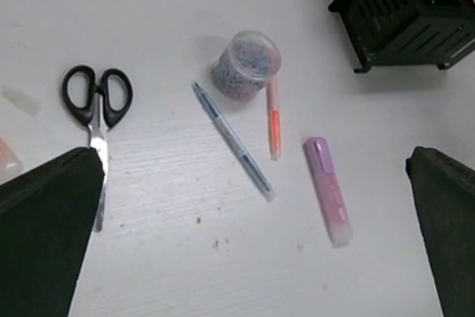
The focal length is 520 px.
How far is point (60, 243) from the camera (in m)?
0.122
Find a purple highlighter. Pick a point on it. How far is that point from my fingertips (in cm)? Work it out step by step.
Where the fingertips would meet: pixel (255, 157), depth ≈ 14.9 cm
Purple highlighter: pixel (317, 149), depth ≈ 57.3 cm
Forward = object depth − fingertip depth = 57.3 − 14.9 = 42.4 cm
Right of the fingertips ≈ 5.2 cm
Down from the fingertips ≈ 3.7 cm
Total distance = √(forward² + right² + down²) = √(42.4² + 5.2² + 3.7²) = 42.9 cm
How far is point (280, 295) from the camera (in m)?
0.482
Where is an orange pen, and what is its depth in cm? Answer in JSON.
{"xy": [273, 107], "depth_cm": 58.1}
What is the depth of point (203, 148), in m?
0.518
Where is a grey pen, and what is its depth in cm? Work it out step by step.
Position in the image: (209, 106)
Edges: (193, 82), (272, 198)
Size in pixels = √((272 − 193)² + (198 − 82)²) = 140 px
Physical size ≈ 14.6 cm
Distance from the camera = focal length × physical size ÷ size in pixels = 520 × 14.6 ÷ 140 = 54.2 cm
